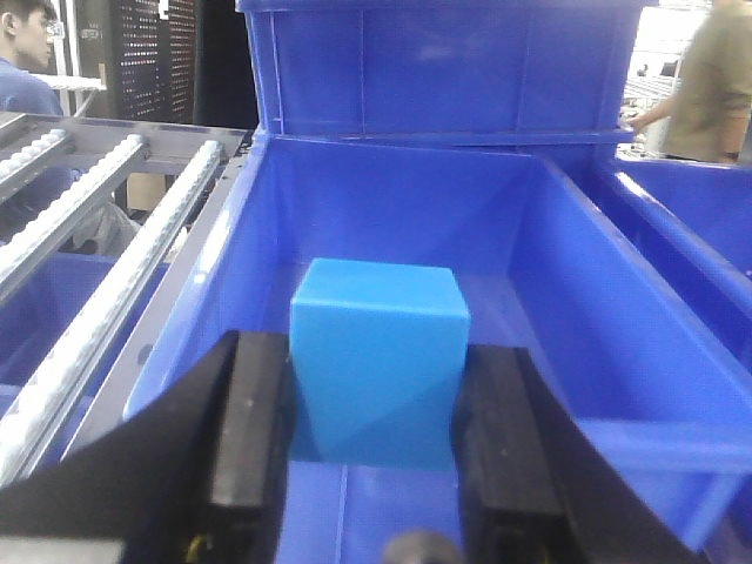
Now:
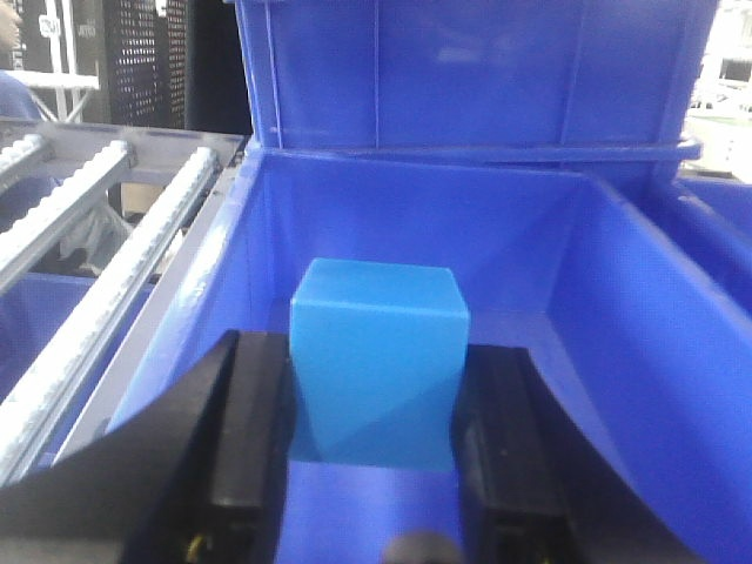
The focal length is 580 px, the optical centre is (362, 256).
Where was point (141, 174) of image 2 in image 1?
[154, 164]
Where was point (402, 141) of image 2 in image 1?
[384, 128]
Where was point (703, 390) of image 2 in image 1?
[609, 310]
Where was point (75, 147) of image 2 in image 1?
[95, 140]
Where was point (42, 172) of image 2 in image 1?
[65, 163]
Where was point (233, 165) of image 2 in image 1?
[238, 154]
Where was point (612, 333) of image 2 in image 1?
[553, 280]
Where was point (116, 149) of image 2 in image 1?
[133, 142]
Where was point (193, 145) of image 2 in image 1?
[202, 138]
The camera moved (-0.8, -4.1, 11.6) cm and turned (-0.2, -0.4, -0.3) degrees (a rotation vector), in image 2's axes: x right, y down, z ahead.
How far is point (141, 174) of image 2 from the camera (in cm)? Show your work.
Same point in image 1: (154, 164)
Lens distortion: small
Corrected for the turn = (154, 164) rotated by (0.2, 0.4, 0.3) degrees = (159, 161)
Parallax in x = 159 - 141 = 18 px
Pixels from centre = 159 - 362 = -203 px
Depth = (focal length * move right - pixels from centre * move ahead) / parallax = (580 * (-0.8) - (-203) * 11.6) / 18 = (-464 - (-2354.8)) / 18 = 1890.8 / 18 = 105.0 cm
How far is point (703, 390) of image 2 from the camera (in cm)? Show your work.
Same point in image 1: (609, 310)
Lens distortion: small
Corrected for the turn = (609, 310) rotated by (0.2, 0.4, 0.3) degrees = (613, 309)
Parallax in x = 613 - 703 = -90 px
Pixels from centre = 613 - 362 = 251 px
Depth = (focal length * move right - pixels from centre * move ahead) / parallax = (580 * (-0.8) - 251 * 11.6) / (-90) = (-464 - 2911.6) / (-90) = -3375.6 / (-90) = 37.5 cm
